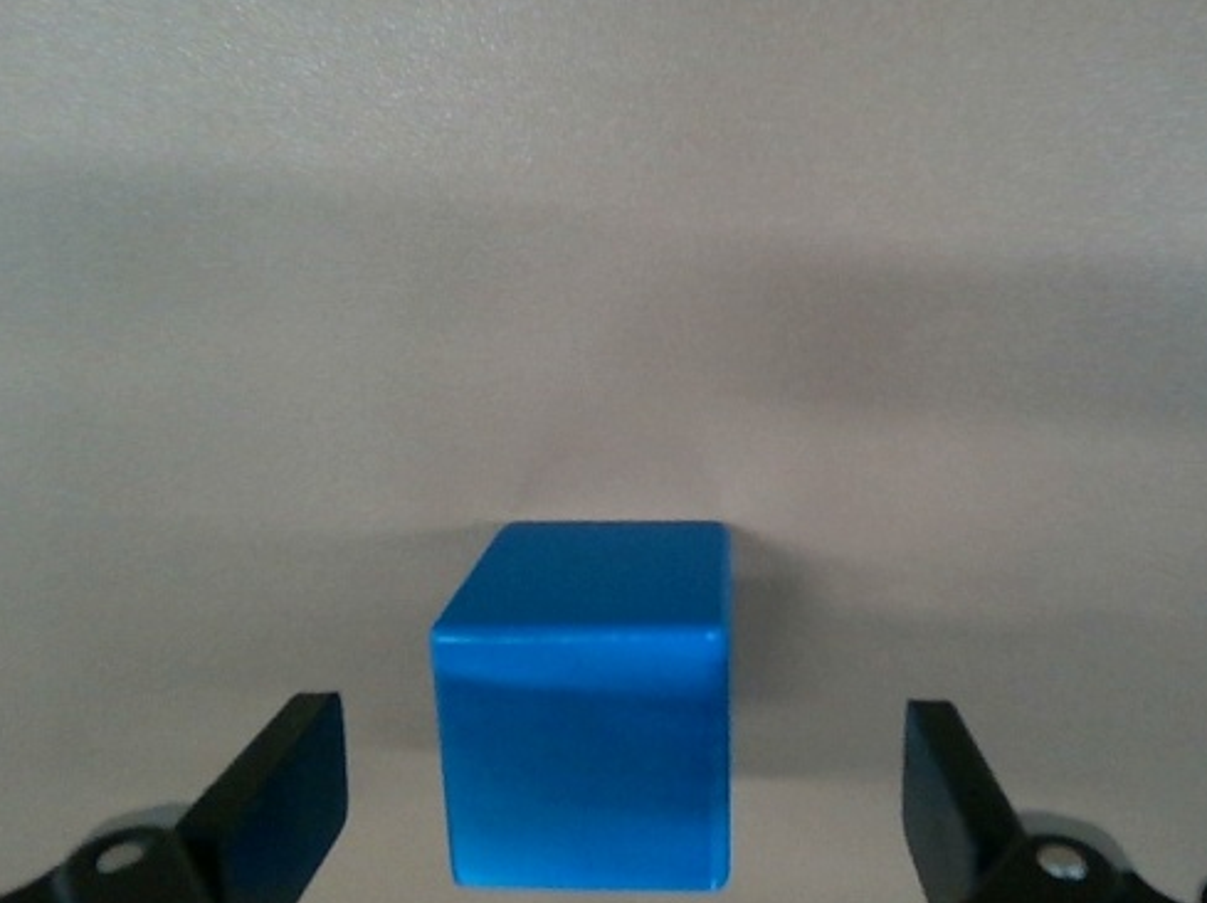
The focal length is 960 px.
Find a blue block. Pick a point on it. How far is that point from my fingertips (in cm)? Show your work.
Where the fingertips would meet: at (634, 724), depth: about 16.4 cm
Blue block: at (583, 637), depth: about 15.5 cm
Forward = object depth - fingertip depth = 15.5 - 16.4 = -0.9 cm
Right of the fingertips: about -0.8 cm
Down from the fingertips: about -1.7 cm
Distance = sqrt(forward^2 + right^2 + down^2) = sqrt((-0.9)^2 + (-0.8)^2 + (-1.7)^2) = 2.1 cm
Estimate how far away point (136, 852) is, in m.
0.103
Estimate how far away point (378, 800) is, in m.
0.215
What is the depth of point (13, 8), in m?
0.183
